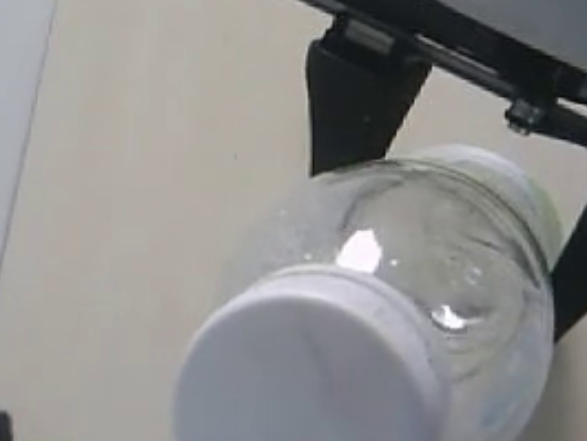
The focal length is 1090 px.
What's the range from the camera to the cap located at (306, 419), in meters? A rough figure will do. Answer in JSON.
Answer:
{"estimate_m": 0.15}
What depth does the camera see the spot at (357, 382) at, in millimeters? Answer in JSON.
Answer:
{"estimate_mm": 145}
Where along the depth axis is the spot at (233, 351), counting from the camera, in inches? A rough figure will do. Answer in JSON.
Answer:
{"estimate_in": 6}
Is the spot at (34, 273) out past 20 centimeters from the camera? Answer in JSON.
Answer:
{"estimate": true}
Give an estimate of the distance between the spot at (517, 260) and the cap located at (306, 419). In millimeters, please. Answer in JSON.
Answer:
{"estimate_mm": 68}
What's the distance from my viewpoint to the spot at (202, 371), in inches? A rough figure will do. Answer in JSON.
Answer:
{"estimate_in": 6}
